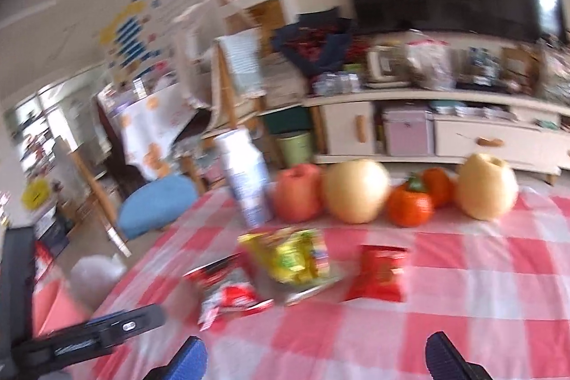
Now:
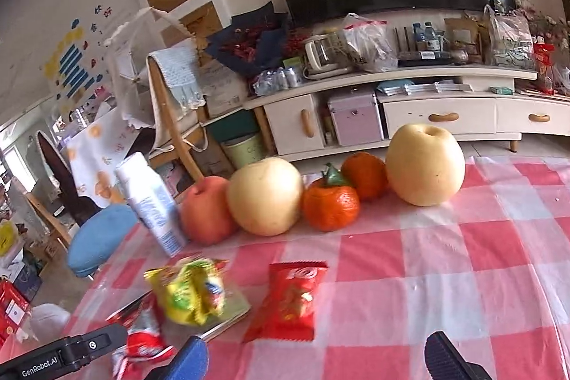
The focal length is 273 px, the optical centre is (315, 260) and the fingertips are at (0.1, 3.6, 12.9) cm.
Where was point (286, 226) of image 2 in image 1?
[372, 217]
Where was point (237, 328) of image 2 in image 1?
[329, 291]
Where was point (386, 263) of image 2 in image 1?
[451, 257]
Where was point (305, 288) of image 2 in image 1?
[394, 265]
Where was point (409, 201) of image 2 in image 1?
[469, 213]
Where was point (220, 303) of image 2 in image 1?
[323, 268]
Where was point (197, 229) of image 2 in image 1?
[289, 207]
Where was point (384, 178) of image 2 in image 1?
[451, 192]
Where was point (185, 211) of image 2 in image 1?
[279, 189]
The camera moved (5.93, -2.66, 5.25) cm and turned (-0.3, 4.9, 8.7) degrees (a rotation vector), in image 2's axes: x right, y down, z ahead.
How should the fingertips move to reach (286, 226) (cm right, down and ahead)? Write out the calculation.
In image 1: (372, 217)
Lens distortion: small
Without the rotation = (372, 217) rotated by (0.3, -4.9, -8.7) degrees = (341, 210)
Disparity in x = 341 - 286 = 55 px
Pixels from centre = 341 - 315 = 26 px
Depth = (focal length * move right - pixels from centre * move ahead) / disparity = (273 * 5.93 - 26 * 5.25) / 55 = (1618.89 - 136.5) / 55 = 1482.39 / 55 = 27.0 cm
Right of the camera = (x - centre x) * depth / focal length = (286 - 315) * 27.0 / 273 = -2.9 cm
Down from the camera = (y - centre y) * depth / focal length = (226 - 260) * 27.0 / 273 = -3.4 cm
From the fingertips = (right, down, depth) - fingertips = (-2.9, -3.4, 27.0) - (0.1, 3.6, 12.9) = (-3.0, -7.0, 14.1) cm
Would closing now pinch that exact spot? no
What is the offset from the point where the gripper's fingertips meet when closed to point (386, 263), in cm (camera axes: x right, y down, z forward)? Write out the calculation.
In image 1: (451, 257)
Lens distortion: too large to triangulate
Estimated depth: about 21.7 cm
Right of the camera = (x - centre x) * depth / focal length = (386 - 315) * 21.7 / 273 = 5.6 cm
Down from the camera = (y - centre y) * depth / focal length = (263 - 260) * 21.7 / 273 = 0.2 cm
From the fingertips = (right, down, depth) - fingertips = (5.6, 0.2, 21.7) - (0.1, 3.6, 12.9) = (5.5, -3.4, 8.8) cm
Would closing now pinch that exact spot? no
